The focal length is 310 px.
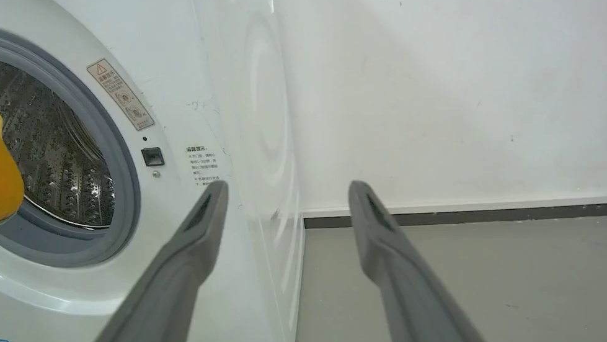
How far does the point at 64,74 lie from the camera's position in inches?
12.12

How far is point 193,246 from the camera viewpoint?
0.258 feet

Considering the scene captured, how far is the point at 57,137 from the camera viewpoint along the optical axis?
67.2 cm

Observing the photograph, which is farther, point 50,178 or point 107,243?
point 50,178

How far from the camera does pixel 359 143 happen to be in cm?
83.9

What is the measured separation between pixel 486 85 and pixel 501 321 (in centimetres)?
53.0

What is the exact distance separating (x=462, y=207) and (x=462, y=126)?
23.8cm

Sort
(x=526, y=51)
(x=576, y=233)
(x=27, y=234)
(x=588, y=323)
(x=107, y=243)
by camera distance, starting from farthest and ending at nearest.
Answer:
(x=576, y=233), (x=526, y=51), (x=588, y=323), (x=27, y=234), (x=107, y=243)

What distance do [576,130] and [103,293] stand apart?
1101mm

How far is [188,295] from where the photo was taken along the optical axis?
2.83 inches

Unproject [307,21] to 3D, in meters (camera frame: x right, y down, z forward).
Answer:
(0.007, -0.354, 0.722)

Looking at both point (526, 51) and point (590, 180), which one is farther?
point (590, 180)

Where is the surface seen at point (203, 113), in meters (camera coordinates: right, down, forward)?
(-0.098, -0.057, 0.293)

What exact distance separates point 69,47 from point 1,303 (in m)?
0.484

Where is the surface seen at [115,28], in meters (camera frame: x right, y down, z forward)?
(-0.173, -0.130, 0.265)

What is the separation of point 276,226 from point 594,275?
0.741m

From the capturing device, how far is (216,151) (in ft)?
1.019

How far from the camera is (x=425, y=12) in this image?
703 millimetres

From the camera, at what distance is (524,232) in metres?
0.853

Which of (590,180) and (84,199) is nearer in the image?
(84,199)

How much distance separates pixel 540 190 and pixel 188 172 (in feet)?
3.101

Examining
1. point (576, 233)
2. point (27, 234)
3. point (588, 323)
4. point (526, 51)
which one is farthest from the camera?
point (576, 233)

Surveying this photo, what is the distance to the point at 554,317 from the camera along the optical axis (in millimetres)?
628
